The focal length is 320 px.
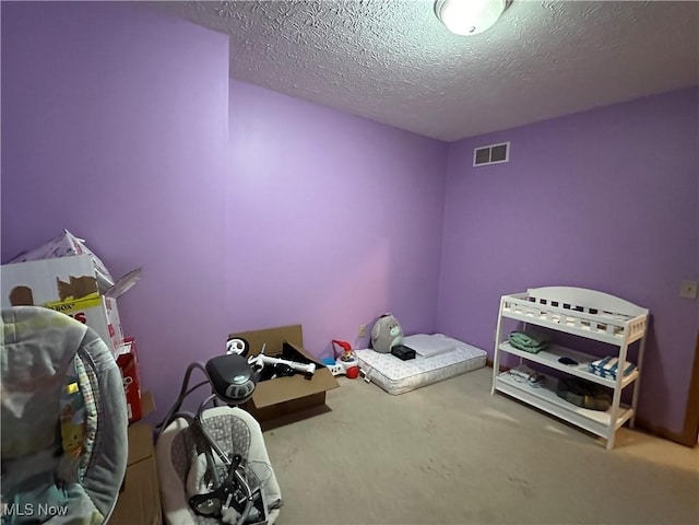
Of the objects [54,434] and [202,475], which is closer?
[54,434]

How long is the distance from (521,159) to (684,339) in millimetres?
1662

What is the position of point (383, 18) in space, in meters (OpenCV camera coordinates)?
(0.15, -1.06, 1.39)

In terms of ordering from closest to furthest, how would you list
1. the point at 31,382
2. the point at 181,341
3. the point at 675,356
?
1. the point at 31,382
2. the point at 181,341
3. the point at 675,356

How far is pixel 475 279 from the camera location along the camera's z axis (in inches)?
123

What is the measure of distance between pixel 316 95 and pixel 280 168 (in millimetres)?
569

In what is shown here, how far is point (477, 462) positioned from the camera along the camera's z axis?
5.80ft

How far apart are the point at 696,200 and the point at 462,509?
220cm

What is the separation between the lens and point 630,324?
73.9 inches

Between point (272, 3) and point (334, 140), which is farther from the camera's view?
point (334, 140)

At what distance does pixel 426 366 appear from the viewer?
2.66 meters

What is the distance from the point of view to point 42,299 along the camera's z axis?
1.05 m

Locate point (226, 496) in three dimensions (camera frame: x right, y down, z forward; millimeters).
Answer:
(-471, 893, 1225)

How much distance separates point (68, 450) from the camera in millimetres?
609

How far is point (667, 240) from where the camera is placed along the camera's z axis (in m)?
2.02

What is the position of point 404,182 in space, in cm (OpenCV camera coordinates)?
(52, -76, 304)

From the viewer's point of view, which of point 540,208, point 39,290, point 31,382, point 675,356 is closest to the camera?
point 31,382

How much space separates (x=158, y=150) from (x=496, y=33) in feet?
5.30

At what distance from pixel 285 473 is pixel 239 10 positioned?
7.13ft

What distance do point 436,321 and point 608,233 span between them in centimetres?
174

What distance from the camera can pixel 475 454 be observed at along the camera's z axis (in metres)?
1.83

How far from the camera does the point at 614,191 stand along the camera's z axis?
223 cm
